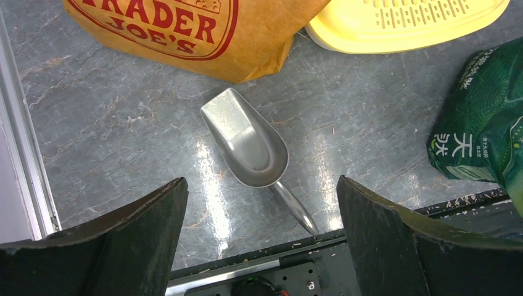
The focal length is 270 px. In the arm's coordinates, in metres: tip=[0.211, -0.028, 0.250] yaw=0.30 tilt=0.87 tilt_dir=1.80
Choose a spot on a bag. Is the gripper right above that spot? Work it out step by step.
Bag: pixel (222, 38)
Going straight down, the gripper lands at: (249, 159)
Gap right in the image ≈ -0.032 m
Gap up in the image ≈ 0.128 m
Image right, in the arm's axes = (cos(yaw), sin(yaw)) = (cos(0.30), sin(0.30)) = (0.955, 0.296)
Image up, in the arm's axes = (-sin(yaw), cos(yaw)) = (-0.296, 0.955)
Move = gap right * image right + gap up * image up = -0.032 * (0.955, 0.296) + 0.128 * (-0.296, 0.955) = (-0.068, 0.113) m
Target = tip + move = (0.211, -0.028) + (-0.068, 0.113) = (0.143, 0.085) m
Length of the move = sqrt((-0.068)^2 + 0.113^2) = 0.132 m
Lined up (within 0.02 m)? 0.132 >= 0.02, so no
